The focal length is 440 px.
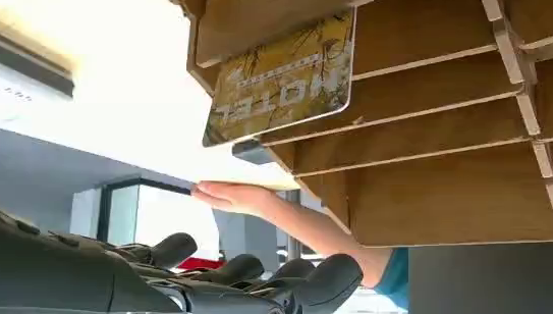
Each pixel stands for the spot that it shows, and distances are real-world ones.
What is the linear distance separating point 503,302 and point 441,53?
178 mm

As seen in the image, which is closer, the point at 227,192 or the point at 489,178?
the point at 489,178

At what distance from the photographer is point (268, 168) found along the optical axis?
61.8 cm

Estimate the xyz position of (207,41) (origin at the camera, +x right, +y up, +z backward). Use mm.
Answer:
(-27, 45, -171)

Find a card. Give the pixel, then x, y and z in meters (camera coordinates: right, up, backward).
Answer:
(282, 76), at (0.002, 0.025, -0.140)

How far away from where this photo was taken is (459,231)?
21.6 centimetres

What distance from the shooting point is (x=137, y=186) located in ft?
11.335

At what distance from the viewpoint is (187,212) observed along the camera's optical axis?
12.422 feet

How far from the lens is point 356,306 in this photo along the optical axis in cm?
662.1

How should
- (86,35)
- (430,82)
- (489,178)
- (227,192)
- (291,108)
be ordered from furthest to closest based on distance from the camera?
(227,192)
(86,35)
(489,178)
(430,82)
(291,108)

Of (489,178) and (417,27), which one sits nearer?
(417,27)

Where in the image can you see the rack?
(451, 111)

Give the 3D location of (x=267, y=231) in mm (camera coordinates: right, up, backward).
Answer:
(-38, -281, -1659)

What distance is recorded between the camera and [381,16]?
0.162 m

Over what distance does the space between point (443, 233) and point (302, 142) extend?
8.2 centimetres

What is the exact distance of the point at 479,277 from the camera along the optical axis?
0.267m

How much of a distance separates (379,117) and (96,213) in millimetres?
3823

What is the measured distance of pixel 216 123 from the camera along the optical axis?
0.149 m
